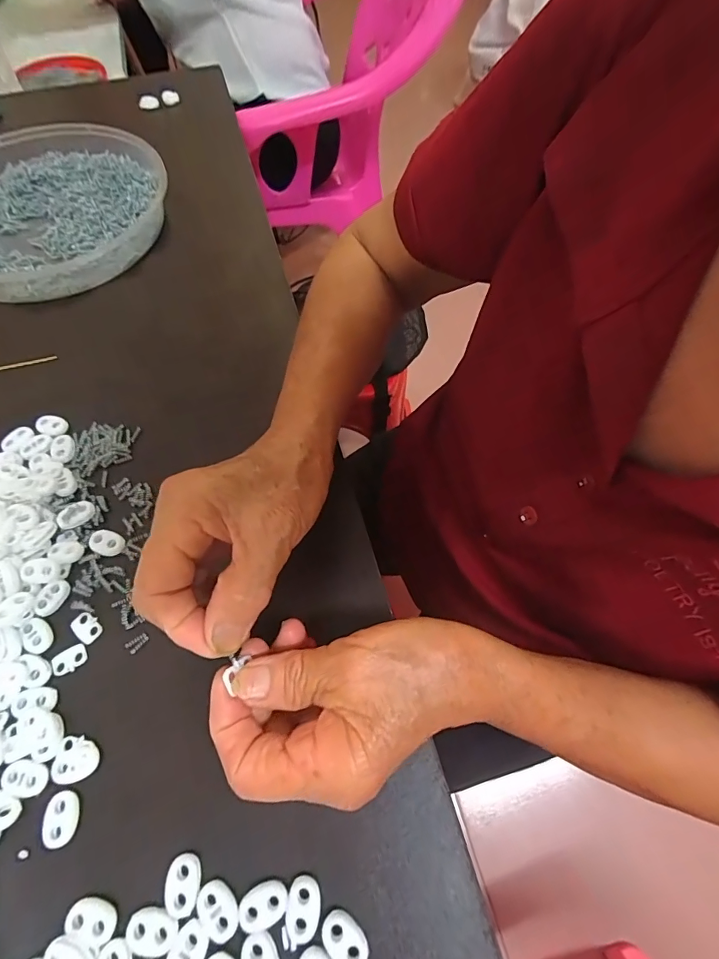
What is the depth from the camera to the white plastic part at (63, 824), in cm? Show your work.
Edge pixels: (66, 790), (54, 850)
Real span across the view ≈ 3.0 cm
Apparent span = √((66 - 54)² + (850 - 790)²) = 61 px
Focal length ≈ 430 px
Distance = focal length × real span / apparent span = 430 × 3.0 / 61 = 21.1 cm
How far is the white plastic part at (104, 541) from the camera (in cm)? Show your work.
Edge pixels: (88, 543), (125, 543)
Real span across the view ≈ 2.4 cm
Apparent span = 125 - 88 = 37 px
Distance = focal length × real span / apparent span = 430 × 2.4 / 37 = 27.9 cm
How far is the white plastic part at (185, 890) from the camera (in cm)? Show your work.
Edge pixels: (187, 852), (178, 919)
Real span across the view ≈ 3.2 cm
Apparent span = √((187 - 178)² + (919 - 852)²) = 68 px
Distance = focal length × real span / apparent span = 430 × 3.2 / 68 = 20.2 cm
